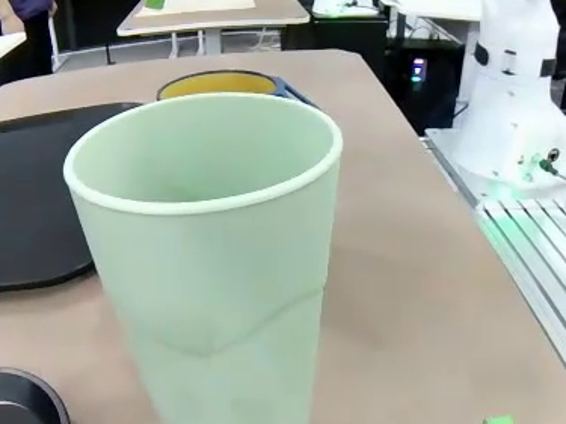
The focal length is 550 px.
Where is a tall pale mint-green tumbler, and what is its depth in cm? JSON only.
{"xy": [210, 216], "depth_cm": 13.0}
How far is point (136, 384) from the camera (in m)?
0.285
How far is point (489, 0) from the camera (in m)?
0.662
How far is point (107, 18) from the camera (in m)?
3.756
